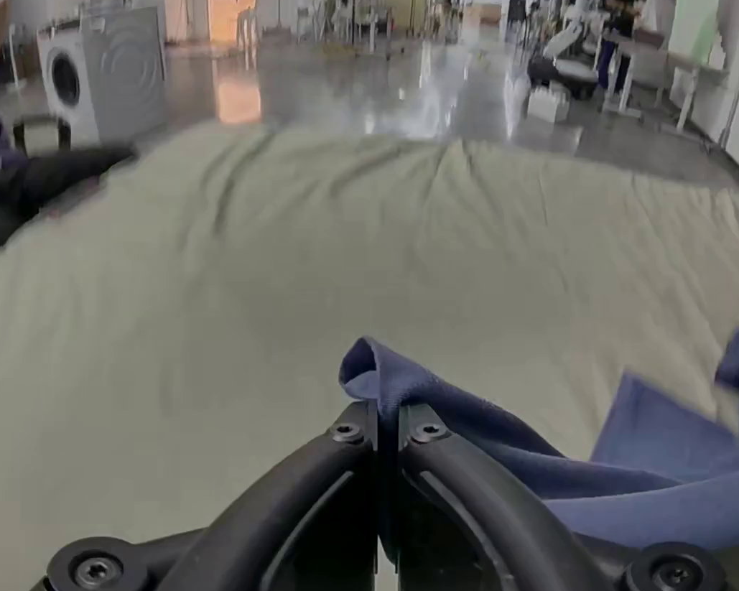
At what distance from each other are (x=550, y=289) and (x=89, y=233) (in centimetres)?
69.2

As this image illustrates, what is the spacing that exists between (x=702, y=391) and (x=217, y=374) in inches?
20.20

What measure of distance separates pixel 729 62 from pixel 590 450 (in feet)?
13.091

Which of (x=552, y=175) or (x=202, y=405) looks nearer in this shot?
(x=202, y=405)

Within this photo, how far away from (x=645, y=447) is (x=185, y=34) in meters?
7.970

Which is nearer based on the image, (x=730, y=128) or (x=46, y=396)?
(x=46, y=396)

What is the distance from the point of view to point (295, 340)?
42.2cm

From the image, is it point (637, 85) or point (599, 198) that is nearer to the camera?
point (599, 198)

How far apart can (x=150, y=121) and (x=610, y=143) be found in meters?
3.086

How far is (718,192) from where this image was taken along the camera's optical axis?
0.756 meters

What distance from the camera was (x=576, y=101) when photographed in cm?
329.7

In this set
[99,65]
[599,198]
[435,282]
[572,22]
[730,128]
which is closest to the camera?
[435,282]

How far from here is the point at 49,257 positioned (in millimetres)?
507

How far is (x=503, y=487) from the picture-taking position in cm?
7.1

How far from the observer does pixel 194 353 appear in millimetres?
400

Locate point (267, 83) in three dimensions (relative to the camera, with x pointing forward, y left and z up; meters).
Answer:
(3.496, 1.012, 2.007)

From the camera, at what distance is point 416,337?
0.429 metres

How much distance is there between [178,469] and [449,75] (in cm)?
447.8

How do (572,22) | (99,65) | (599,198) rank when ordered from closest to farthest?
1. (599,198)
2. (99,65)
3. (572,22)

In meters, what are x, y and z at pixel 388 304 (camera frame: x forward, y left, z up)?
(0.468, -0.022, -0.010)

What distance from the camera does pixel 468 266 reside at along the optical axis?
1.723ft

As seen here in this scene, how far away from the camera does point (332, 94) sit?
3147 millimetres

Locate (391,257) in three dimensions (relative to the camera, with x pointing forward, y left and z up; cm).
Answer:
(53.5, -2.8, 5.0)
